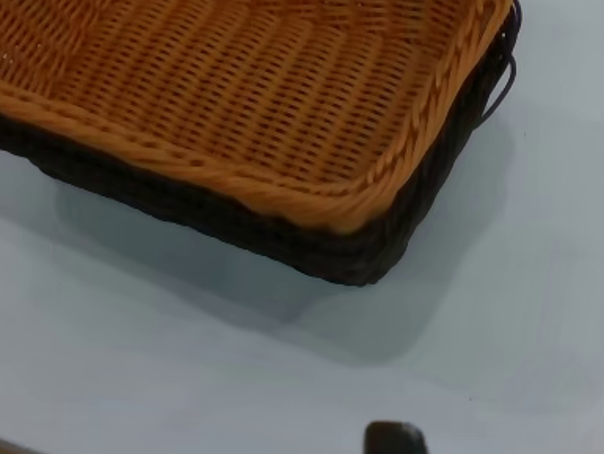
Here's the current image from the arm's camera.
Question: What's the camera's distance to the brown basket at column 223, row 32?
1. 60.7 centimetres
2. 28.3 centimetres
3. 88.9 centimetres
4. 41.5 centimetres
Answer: 1

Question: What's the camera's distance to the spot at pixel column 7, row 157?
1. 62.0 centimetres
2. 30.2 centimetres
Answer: 1

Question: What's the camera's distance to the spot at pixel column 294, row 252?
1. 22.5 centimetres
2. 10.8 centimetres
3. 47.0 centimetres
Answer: 3

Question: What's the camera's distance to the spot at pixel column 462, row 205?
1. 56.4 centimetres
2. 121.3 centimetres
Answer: 1

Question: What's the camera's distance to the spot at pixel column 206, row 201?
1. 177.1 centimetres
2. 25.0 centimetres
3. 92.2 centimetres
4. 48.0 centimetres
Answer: 4

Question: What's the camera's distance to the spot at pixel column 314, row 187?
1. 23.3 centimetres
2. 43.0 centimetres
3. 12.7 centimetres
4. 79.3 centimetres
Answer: 2

